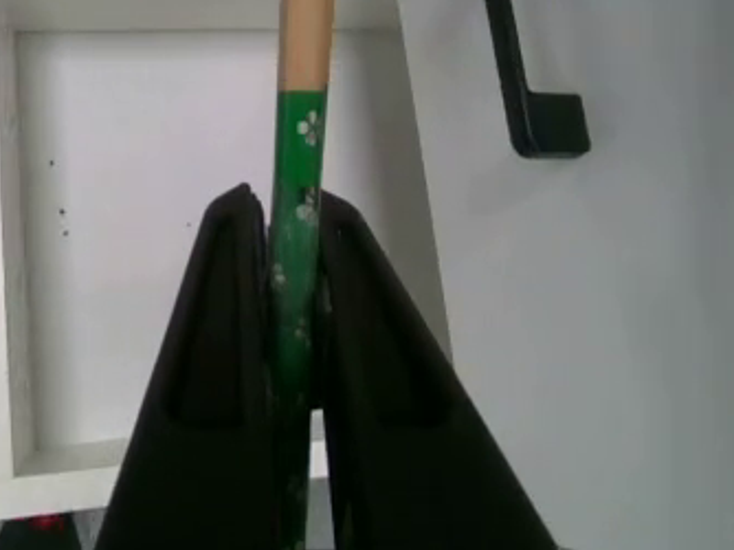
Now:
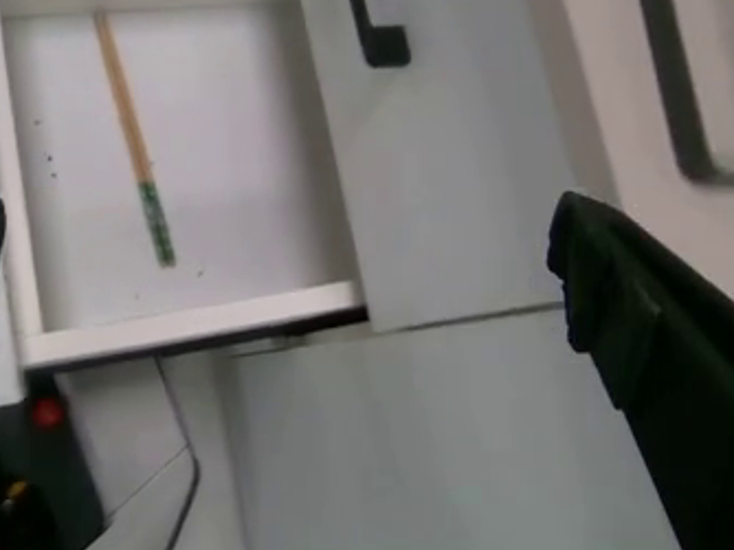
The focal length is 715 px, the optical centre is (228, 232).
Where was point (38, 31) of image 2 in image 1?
[62, 50]
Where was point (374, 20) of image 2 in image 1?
[533, 83]
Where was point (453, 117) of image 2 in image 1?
[675, 262]
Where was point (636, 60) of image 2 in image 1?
out of view
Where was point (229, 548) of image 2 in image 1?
out of view
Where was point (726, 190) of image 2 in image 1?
out of view
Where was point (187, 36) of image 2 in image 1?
[247, 66]
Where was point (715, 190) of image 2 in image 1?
out of view
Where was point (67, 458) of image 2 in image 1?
out of view
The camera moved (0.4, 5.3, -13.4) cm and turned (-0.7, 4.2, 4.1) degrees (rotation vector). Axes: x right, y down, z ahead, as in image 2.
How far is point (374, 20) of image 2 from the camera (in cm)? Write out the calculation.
In image 1: (533, 83)
Lens distortion: small
With the camera's turn undone = (533, 83) rotated by (0.7, -4.2, -4.1) degrees = (462, 59)
Disparity in x = 462 - 374 = 88 px
Pixels from centre = 462 - 228 = 234 px
Depth = (focal length * move right - pixels from centre * move ahead) / disparity = (715 * 0.4 - 234 * (-13.4)) / 88 = (286 - (-3135.6)) / 88 = 3421.6 / 88 = 38.9 cm
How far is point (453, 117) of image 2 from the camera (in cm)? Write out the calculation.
In image 1: (675, 262)
Lens distortion: small
With the camera's turn undone = (675, 262) rotated by (0.7, -4.2, -4.1) degrees = (606, 223)
Disparity in x = 606 - 453 = 153 px
Pixels from centre = 606 - 228 = 378 px
Depth = (focal length * move right - pixels from centre * move ahead) / disparity = (715 * 0.4 - 378 * (-13.4)) / 153 = (286 - (-5065.2)) / 153 = 5351.2 / 153 = 35.0 cm
